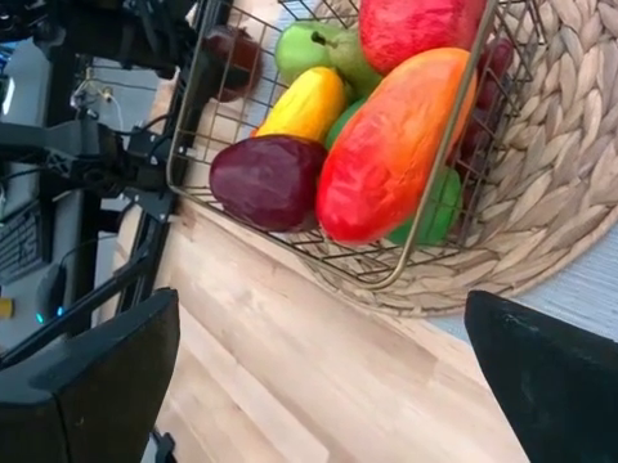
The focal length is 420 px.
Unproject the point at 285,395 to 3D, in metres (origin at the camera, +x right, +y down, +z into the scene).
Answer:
(-0.026, 0.179, 0.449)

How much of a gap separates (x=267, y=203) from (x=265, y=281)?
239 millimetres

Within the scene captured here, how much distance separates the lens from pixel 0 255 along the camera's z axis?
107.0 cm

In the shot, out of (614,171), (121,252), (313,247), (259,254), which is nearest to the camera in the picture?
(614,171)

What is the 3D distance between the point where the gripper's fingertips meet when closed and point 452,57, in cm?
17.4

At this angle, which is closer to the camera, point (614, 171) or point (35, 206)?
point (614, 171)

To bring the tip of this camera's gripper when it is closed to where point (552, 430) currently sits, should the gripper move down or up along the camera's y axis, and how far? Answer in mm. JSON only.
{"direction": "down", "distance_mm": 18}

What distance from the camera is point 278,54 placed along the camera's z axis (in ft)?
1.291

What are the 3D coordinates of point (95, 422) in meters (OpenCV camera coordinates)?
(-0.035, 0.031, 0.066)

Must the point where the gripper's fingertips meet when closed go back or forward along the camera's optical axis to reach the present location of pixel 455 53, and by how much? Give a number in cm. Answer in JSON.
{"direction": "forward", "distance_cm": 11.5}

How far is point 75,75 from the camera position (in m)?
0.850

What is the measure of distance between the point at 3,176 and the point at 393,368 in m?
0.916

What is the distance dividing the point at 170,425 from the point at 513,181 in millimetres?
558

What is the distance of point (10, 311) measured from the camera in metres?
1.039

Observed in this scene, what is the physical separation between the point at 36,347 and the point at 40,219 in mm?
381

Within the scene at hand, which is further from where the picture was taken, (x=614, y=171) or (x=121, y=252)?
(x=121, y=252)

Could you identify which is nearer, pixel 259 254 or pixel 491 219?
pixel 491 219

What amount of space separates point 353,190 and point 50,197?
0.853 metres

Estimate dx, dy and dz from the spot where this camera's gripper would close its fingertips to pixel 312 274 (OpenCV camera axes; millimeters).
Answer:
(-3, 26, 333)

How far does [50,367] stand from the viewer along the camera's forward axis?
62mm

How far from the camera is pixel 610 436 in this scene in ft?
0.223

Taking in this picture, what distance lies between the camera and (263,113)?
20.95 inches

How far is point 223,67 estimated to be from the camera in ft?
1.443

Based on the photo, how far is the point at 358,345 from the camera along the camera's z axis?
1.287ft

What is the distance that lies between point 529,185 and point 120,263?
703mm

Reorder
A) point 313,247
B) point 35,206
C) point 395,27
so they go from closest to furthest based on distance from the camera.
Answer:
point 395,27, point 313,247, point 35,206

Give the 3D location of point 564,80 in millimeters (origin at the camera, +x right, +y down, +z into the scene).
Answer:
(174, -103, 291)
